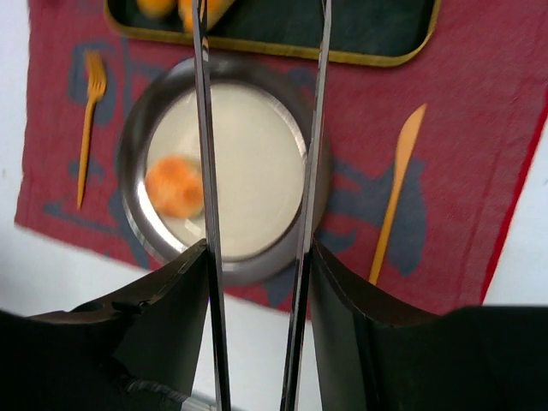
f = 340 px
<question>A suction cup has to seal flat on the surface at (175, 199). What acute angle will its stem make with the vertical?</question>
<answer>13 deg</answer>
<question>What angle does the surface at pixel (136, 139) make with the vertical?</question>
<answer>62 deg</answer>
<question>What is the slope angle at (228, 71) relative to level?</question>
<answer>25 deg</answer>
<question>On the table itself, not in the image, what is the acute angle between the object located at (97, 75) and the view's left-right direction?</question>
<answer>81 deg</answer>
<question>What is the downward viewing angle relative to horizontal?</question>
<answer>70 deg</answer>
